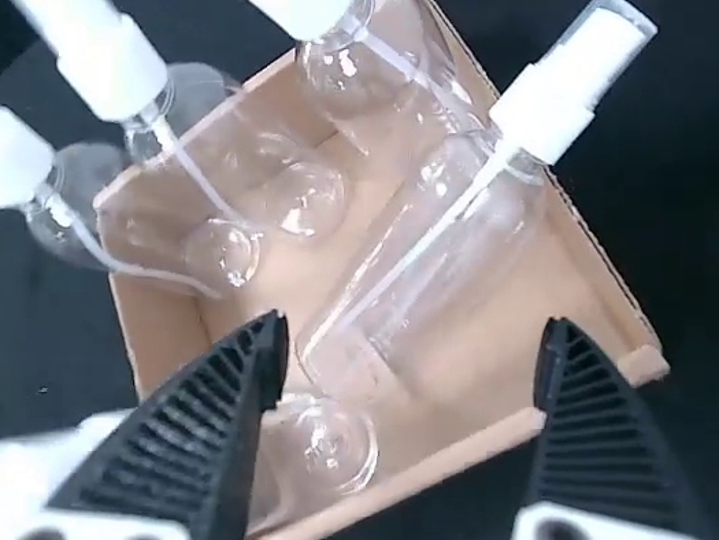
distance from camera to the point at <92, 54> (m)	0.155
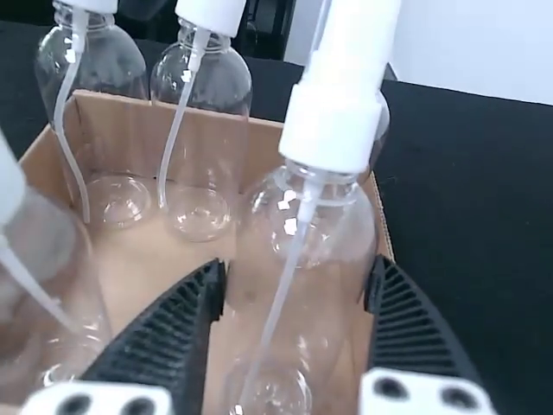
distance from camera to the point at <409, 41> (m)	1.067
